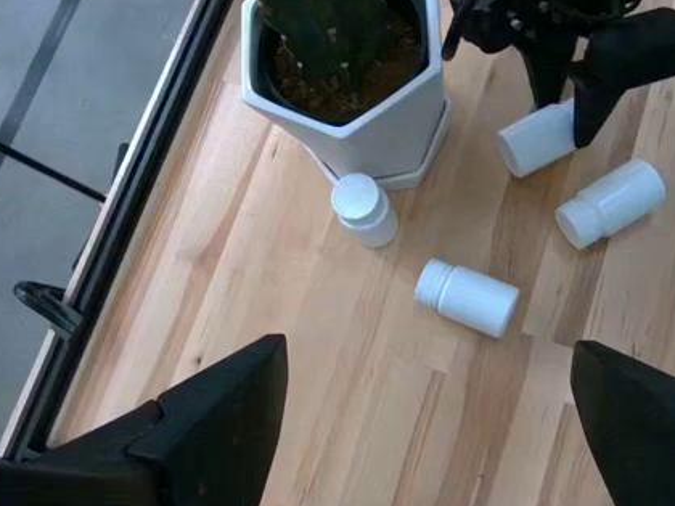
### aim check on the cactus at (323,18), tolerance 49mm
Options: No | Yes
No

